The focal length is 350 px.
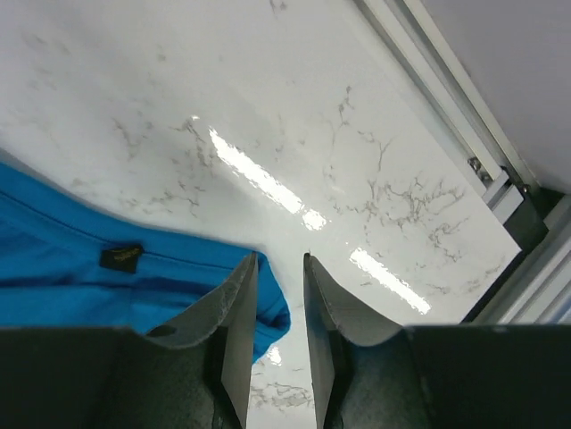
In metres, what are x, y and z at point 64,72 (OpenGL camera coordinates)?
(-0.089, 0.058, -0.140)

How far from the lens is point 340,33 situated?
6.80 inches

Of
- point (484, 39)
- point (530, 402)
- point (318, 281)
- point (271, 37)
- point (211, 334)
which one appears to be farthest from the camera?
point (484, 39)

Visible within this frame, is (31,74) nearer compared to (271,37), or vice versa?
(31,74)

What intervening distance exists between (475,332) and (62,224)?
0.17m

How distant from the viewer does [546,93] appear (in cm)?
22.1

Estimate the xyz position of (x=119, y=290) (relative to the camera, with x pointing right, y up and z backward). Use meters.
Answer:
(-0.080, -0.037, -0.169)

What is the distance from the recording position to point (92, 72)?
144 millimetres

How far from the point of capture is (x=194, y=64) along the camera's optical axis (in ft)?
0.51

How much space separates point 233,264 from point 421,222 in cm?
12.7

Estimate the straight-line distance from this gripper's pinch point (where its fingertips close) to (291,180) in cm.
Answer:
5.6

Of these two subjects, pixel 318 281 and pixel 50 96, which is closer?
pixel 318 281

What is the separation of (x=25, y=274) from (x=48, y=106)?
0.247 feet

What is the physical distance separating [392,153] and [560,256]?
207mm

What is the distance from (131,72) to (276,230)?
0.339 feet

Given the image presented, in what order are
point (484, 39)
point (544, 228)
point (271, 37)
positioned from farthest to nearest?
point (544, 228), point (484, 39), point (271, 37)

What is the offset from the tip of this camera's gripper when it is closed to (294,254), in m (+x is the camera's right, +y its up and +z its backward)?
(0.008, -0.002, -0.055)

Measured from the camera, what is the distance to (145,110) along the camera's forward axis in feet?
0.51

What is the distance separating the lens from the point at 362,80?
185 mm

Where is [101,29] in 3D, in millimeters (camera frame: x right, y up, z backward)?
(-74, 75, -140)

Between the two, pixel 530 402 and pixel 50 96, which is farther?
pixel 50 96

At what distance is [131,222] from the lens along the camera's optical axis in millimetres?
167

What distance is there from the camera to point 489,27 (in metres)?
0.20

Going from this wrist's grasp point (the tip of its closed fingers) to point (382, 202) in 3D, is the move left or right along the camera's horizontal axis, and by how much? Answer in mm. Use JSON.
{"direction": "right", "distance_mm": 62}

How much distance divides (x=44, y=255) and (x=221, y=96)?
0.11 metres

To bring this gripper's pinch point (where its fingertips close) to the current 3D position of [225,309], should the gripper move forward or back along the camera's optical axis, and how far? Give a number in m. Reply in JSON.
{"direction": "back", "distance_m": 0.060}

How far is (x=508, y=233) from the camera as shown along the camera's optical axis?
0.867ft
